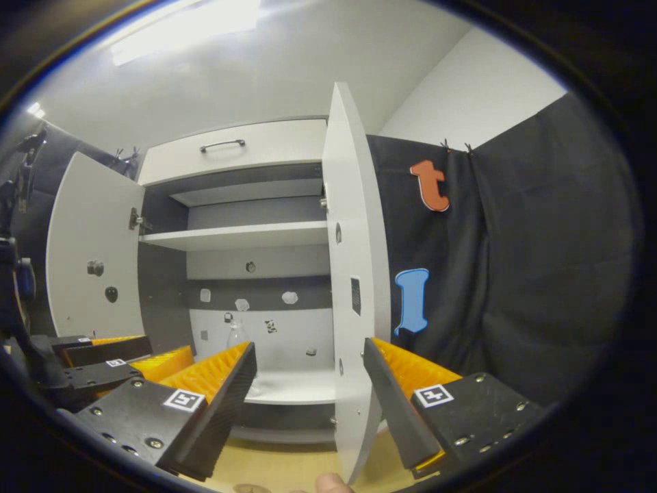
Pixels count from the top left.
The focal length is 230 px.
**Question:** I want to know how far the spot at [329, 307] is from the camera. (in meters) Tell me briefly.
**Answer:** I'd estimate 0.704 m.

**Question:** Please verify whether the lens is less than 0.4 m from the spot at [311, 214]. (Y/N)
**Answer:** N

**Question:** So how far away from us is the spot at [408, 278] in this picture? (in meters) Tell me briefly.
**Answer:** Somewhere near 0.772 m.

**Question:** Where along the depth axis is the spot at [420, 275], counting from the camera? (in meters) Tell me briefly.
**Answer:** Roughly 0.779 m from the viewpoint.

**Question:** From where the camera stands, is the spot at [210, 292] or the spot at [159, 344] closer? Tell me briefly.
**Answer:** the spot at [159, 344]

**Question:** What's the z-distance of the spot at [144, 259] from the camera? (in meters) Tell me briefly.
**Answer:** It's 0.405 m away.

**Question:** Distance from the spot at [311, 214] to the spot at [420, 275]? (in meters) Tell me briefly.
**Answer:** ~0.481 m

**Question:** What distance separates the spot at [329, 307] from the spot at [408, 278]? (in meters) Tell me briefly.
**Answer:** Around 0.317 m, point to point.

